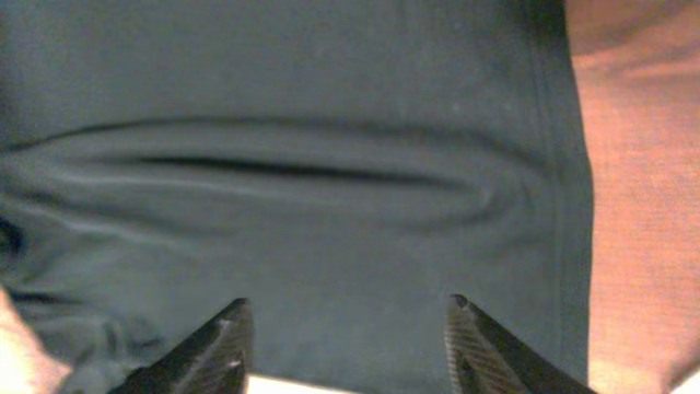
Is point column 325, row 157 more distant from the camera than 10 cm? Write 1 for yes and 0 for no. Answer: 1
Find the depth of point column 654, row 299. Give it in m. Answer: Roughly 0.198 m.
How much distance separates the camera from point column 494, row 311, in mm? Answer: Somewhere near 231 mm.
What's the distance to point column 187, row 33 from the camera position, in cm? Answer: Around 27.8 cm.
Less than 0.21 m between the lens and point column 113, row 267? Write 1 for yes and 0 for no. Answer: 0
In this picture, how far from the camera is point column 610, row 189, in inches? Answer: Close to 7.7 in.
